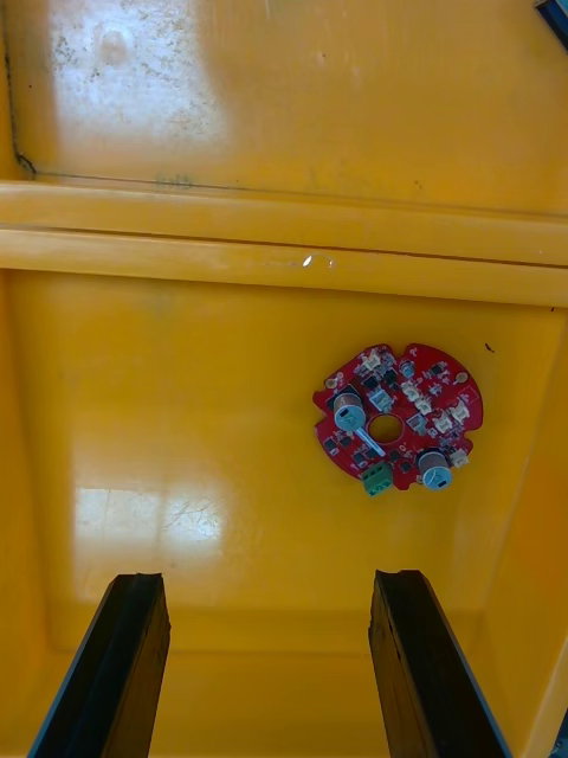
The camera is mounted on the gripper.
Tell me whether the circuit board @ (431, 398) has to head closer to the camera or farther from the camera to reach the yellow bin @ (180, 241).
=> closer
With respect to the picture, does the yellow bin @ (180, 241) head down or up to reach the circuit board @ (431, 398)?
=> down
If the yellow bin @ (180, 241) were picked up and set down at the circuit board @ (431, 398), which way would it have moved across the image: left or right?
=> right
Is the width of the circuit board @ (431, 398) larger than 40mm? Write 1 for yes and 0 for no.
=> 1
